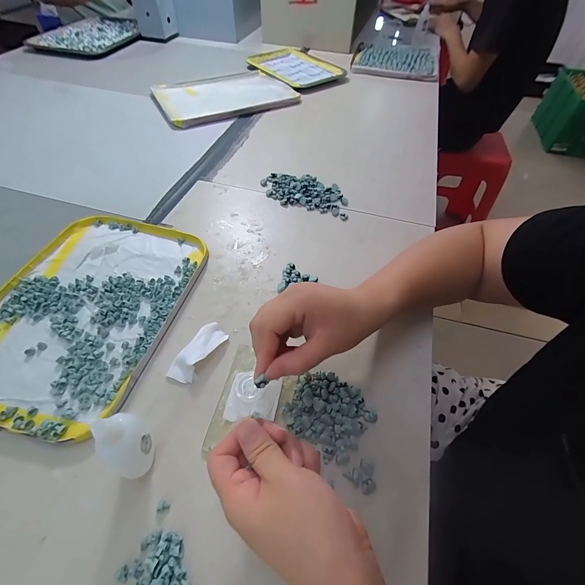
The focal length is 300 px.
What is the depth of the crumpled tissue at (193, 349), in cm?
32.2
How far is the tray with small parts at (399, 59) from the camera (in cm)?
91.1
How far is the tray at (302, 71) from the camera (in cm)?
84.5
